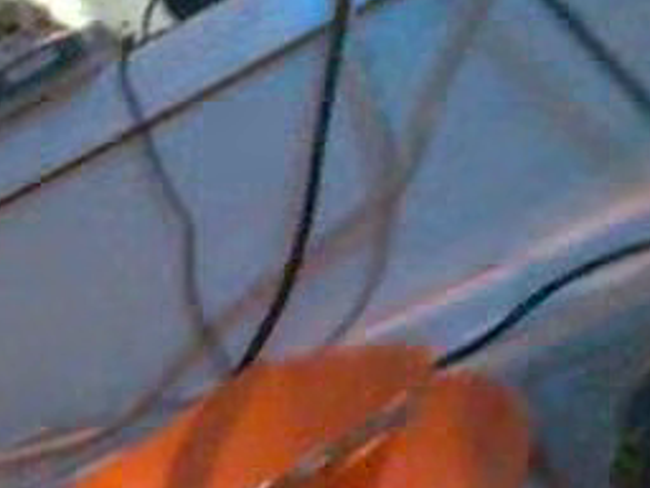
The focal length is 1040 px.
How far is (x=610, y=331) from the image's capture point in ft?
1.717

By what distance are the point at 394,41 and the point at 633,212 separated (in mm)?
158

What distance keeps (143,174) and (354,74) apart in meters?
0.123

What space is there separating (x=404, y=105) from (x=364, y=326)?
123 millimetres

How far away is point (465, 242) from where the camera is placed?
1.922ft

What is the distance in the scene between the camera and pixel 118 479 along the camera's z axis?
0.484 meters

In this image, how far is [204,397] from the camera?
0.575m

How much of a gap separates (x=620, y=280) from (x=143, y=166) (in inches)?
10.39

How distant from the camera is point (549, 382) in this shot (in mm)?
500

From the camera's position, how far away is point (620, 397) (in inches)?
18.32

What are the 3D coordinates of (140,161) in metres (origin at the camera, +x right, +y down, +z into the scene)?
(-0.100, -0.044, 0.564)

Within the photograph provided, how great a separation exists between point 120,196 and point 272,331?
11.4 centimetres

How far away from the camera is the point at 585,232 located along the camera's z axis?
0.586 meters

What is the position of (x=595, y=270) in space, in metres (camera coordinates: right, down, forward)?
(0.145, 0.017, 0.578)

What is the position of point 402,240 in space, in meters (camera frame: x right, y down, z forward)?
(0.042, 0.000, 0.585)

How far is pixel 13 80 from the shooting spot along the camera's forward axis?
20.35 inches

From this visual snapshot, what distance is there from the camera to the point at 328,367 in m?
0.491
